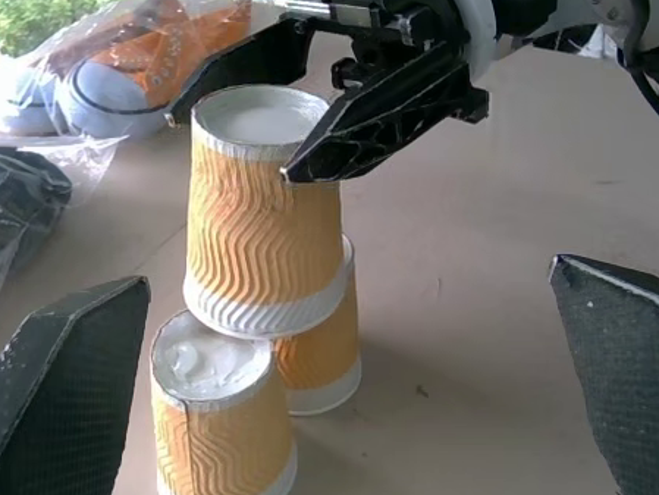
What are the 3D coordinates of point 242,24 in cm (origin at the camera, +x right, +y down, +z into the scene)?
(-9.0, -23.2, 60.0)

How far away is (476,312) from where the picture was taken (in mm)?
365

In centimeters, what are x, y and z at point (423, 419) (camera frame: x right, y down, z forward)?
(4.9, 9.0, 30.3)

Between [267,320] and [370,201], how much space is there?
237mm

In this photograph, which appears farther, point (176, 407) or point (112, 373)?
point (176, 407)

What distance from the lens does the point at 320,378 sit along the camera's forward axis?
0.296 meters

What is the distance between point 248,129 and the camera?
0.693 feet

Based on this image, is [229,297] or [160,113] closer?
[229,297]

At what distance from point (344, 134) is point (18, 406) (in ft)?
0.520

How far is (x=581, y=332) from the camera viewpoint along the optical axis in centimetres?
9.2

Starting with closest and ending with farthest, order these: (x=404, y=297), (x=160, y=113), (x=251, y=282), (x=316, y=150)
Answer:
(x=316, y=150)
(x=251, y=282)
(x=404, y=297)
(x=160, y=113)

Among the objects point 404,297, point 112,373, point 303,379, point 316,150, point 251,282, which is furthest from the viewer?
point 404,297

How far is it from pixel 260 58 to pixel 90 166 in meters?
0.240

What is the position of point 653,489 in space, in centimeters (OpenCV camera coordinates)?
(4.0, 3.0, 7.3)

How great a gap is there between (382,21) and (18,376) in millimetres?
198

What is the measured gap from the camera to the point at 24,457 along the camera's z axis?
0.059 meters

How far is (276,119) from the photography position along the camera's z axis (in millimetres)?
217

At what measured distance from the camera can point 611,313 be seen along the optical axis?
3.33 inches

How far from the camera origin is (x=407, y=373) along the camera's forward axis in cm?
32.7

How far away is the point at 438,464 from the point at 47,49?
1.584 feet

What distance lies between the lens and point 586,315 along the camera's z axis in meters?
0.091

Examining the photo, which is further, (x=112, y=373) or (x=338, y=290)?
(x=338, y=290)

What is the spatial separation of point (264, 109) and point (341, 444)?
0.169 meters
